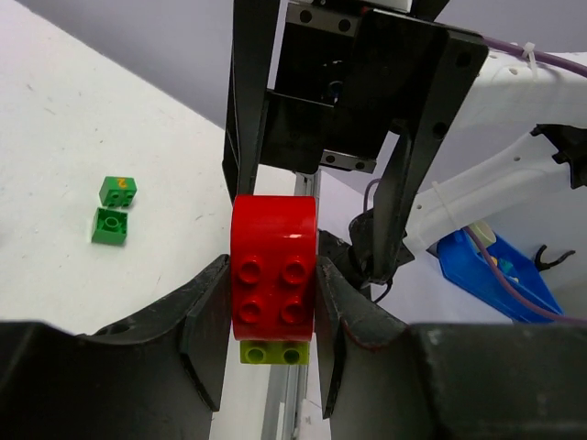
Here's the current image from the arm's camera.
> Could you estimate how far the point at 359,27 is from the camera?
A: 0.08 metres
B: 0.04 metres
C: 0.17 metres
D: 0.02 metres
C: 0.17 metres
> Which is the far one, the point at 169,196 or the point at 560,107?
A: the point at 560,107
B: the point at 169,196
B: the point at 169,196
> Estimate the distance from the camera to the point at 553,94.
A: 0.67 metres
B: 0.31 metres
B: 0.31 metres
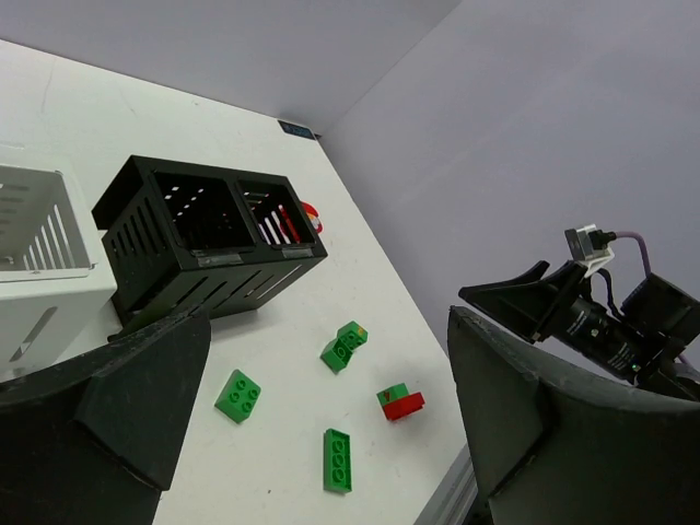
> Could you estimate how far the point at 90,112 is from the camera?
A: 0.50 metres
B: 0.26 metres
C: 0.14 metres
A: 0.50 metres
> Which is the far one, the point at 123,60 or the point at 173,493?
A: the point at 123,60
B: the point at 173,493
A: the point at 123,60
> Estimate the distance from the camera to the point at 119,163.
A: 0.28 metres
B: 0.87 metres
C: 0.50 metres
C: 0.50 metres
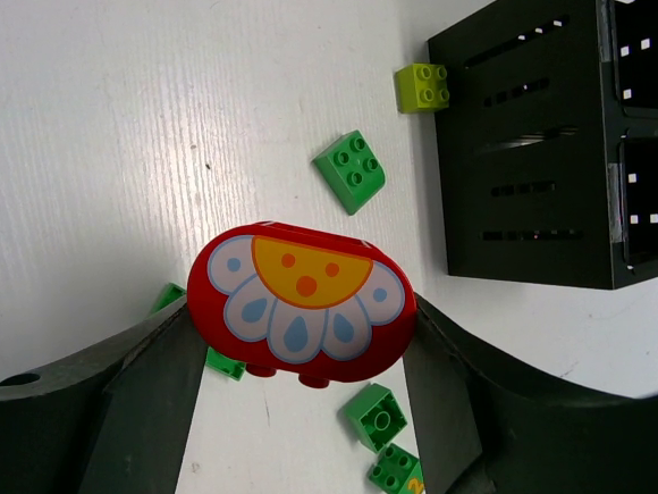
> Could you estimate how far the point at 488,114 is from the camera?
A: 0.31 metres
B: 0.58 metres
A: 0.31 metres
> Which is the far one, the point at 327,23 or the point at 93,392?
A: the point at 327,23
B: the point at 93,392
A: the point at 327,23
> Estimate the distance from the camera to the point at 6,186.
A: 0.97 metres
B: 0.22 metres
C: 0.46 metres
B: 0.22 metres
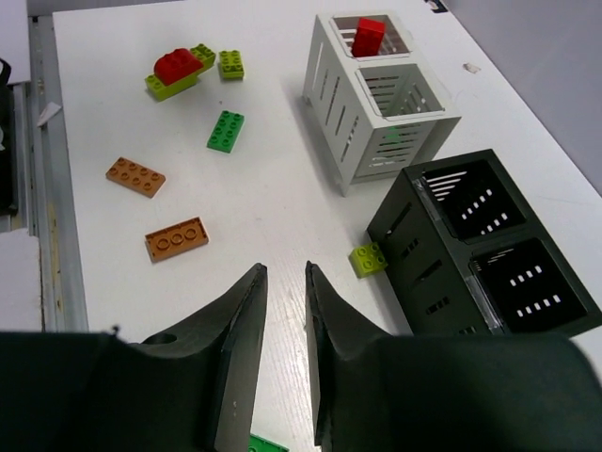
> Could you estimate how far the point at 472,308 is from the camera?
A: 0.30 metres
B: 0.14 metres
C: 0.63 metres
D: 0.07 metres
A: 0.30 metres
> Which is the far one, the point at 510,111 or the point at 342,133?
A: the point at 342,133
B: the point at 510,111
B: the point at 510,111
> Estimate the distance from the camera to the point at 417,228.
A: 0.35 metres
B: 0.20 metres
A: 0.35 metres
